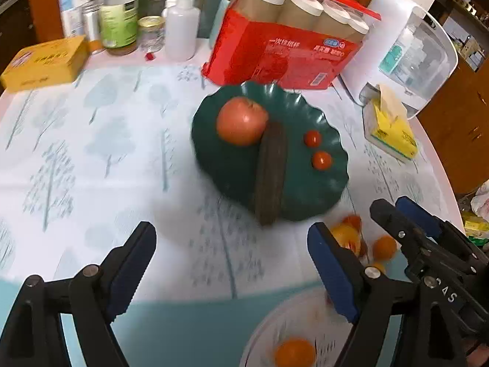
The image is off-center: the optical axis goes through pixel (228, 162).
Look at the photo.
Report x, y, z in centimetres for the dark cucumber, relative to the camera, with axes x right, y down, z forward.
(4.5, 0.9, 23.8)
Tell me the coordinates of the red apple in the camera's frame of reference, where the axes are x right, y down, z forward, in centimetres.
(1.7, -5.4, 27.8)
